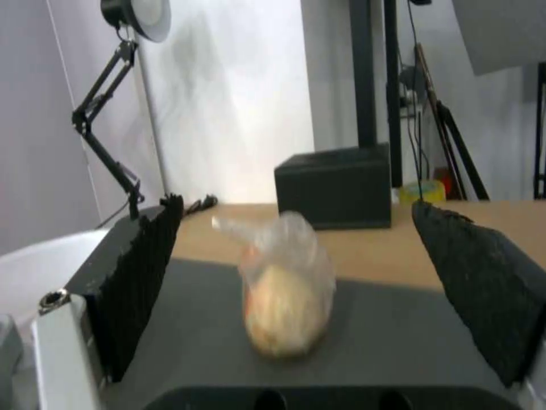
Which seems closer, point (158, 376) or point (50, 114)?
point (158, 376)

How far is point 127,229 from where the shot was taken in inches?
3.62

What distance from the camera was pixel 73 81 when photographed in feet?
3.259

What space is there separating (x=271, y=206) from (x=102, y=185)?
2.430ft

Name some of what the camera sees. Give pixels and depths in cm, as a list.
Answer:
- small bag (286, 287): 26.2 cm

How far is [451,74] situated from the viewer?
7.610 feet

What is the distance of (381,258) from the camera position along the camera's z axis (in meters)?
0.390

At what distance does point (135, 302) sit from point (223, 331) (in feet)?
0.837

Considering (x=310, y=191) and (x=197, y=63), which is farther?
(x=197, y=63)

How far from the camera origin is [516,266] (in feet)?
0.245

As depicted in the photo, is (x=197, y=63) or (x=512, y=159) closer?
(x=197, y=63)

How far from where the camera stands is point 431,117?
2418 millimetres

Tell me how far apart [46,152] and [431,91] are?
237.1cm

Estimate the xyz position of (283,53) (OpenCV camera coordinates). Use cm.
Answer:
(2.1, -25.5, 62.6)

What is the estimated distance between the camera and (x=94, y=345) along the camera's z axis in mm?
71

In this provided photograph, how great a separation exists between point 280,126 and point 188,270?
341 mm

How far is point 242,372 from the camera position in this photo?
0.889 ft

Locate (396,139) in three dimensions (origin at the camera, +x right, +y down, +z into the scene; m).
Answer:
(0.522, -0.206, 1.181)
